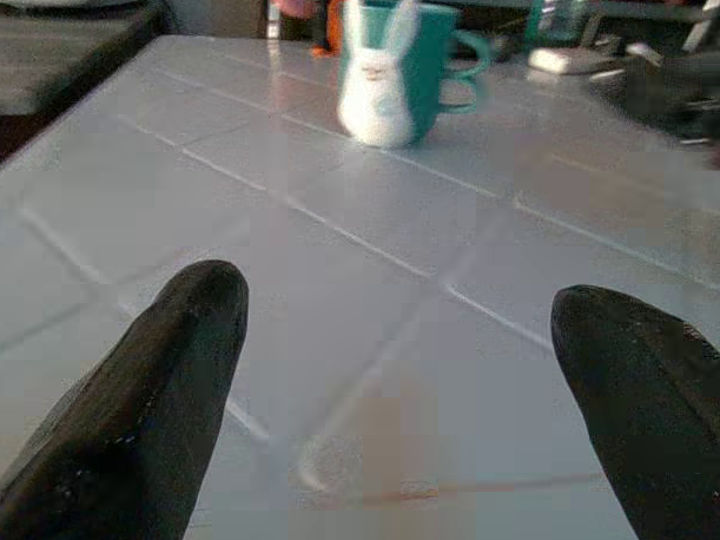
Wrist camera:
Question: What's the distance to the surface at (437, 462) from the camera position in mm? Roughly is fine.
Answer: About 136 mm.

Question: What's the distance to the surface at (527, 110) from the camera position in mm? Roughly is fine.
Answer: About 462 mm.

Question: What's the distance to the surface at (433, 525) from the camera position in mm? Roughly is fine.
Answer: About 119 mm.

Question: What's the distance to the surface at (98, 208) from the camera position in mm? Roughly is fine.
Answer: About 241 mm.

